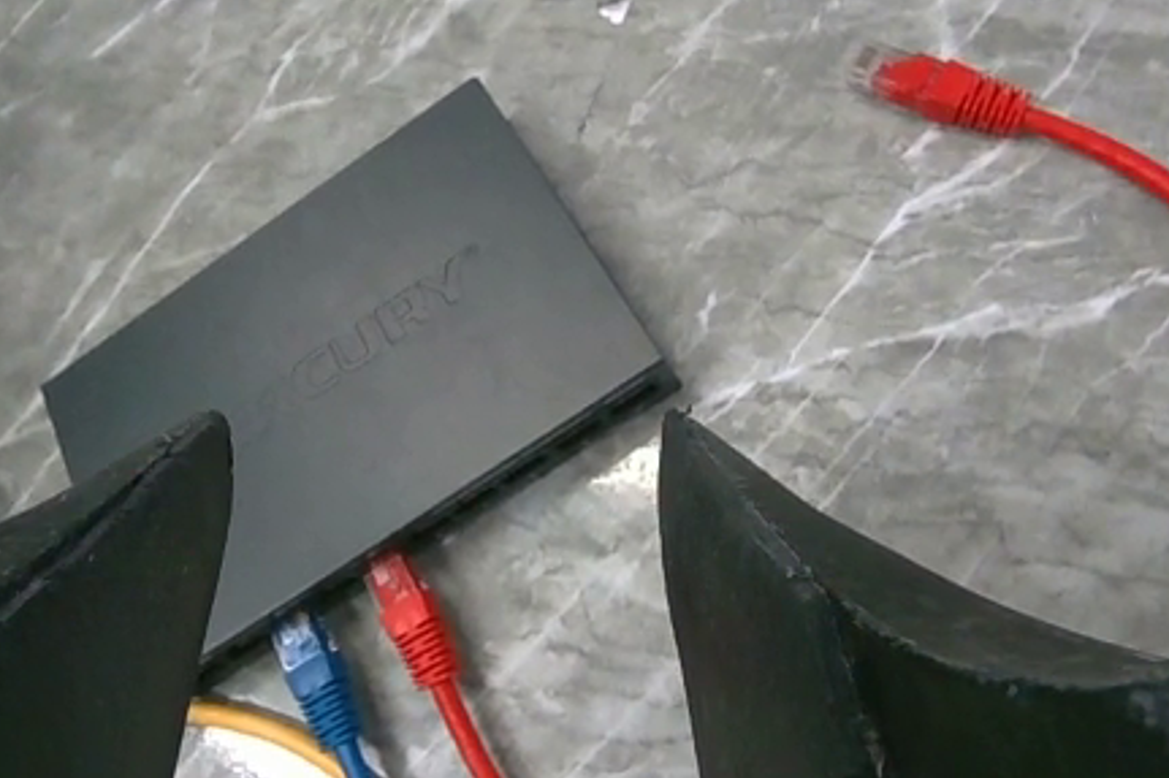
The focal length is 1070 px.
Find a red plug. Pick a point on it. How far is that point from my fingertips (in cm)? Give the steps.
Where the fingertips would meet: pixel (437, 443), depth ≈ 14.9 cm
Red plug: pixel (953, 93), depth ≈ 25.9 cm
Forward = object depth - fingertip depth = 25.9 - 14.9 = 11.0 cm
Right of the fingertips ≈ 12.2 cm
Down from the fingertips ≈ -7.1 cm
Distance = sqrt(forward^2 + right^2 + down^2) = sqrt(11.0^2 + 12.2^2 + (-7.1)^2) = 17.9 cm
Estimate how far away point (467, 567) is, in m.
0.28
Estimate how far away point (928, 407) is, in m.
0.25
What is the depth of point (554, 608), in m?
0.27
